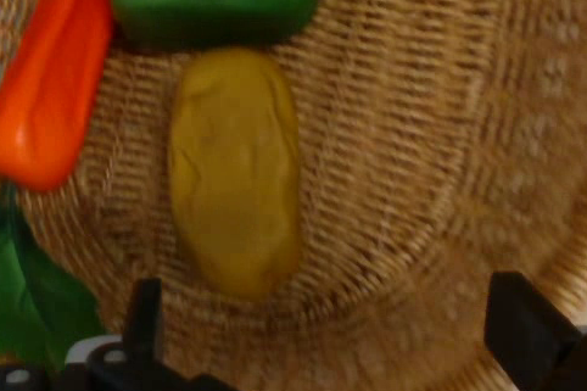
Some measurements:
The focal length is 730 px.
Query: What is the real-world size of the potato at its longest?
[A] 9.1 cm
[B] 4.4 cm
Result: [A] 9.1 cm
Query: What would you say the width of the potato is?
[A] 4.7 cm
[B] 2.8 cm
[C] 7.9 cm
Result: [A] 4.7 cm
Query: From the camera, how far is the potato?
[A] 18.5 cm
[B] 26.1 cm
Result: [B] 26.1 cm
